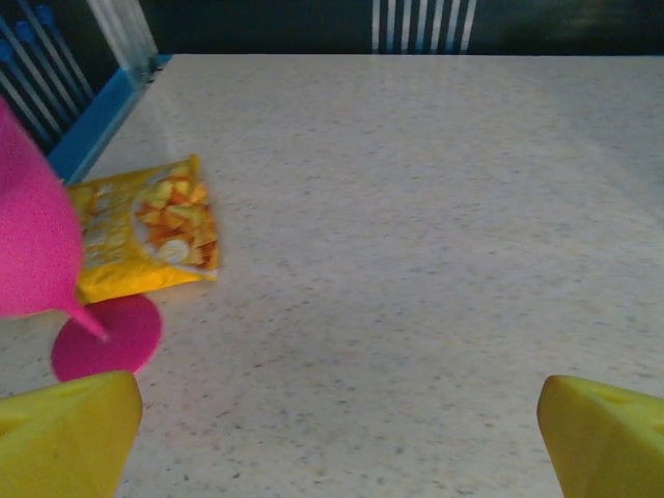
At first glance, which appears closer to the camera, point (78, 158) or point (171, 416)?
point (171, 416)

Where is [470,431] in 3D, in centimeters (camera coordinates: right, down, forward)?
(8.0, 10.5, 23.0)

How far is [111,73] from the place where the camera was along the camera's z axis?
20.50 inches

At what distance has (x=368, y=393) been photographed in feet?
0.810

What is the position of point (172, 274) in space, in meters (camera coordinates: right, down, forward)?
(-0.115, 0.019, 0.292)

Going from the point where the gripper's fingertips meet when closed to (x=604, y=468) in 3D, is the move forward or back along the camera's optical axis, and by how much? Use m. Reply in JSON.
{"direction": "back", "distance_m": 0.021}

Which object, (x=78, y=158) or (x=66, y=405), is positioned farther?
(x=78, y=158)

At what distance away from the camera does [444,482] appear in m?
0.215

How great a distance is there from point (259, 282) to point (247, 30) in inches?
14.90

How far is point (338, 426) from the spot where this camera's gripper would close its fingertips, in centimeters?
16.0

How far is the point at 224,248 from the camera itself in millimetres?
323

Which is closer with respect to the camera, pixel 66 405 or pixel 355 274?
pixel 66 405

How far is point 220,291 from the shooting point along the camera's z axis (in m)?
0.299

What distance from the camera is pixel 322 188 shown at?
14.12 inches

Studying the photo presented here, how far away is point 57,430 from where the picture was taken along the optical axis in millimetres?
68

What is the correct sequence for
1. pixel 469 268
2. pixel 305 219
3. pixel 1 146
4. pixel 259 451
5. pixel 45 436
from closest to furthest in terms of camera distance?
pixel 45 436 → pixel 1 146 → pixel 259 451 → pixel 469 268 → pixel 305 219

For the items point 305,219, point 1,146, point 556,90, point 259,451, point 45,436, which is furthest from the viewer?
point 556,90

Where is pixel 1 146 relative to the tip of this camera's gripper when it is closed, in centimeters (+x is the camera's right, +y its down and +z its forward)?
(-13.6, -7.6, 6.9)

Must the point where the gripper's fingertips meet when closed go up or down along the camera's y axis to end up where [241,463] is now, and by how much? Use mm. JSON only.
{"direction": "down", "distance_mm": 88}

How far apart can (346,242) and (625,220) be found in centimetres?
22.1

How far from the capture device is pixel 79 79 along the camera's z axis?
1.530ft

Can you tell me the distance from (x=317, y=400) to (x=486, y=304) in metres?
0.131

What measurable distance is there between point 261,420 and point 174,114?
1.147 ft

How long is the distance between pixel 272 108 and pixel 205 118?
7.3 centimetres

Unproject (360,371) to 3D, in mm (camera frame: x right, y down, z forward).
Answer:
(18, 78, 255)

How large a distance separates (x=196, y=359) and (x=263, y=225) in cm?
12.0

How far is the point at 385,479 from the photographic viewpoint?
21.8 centimetres
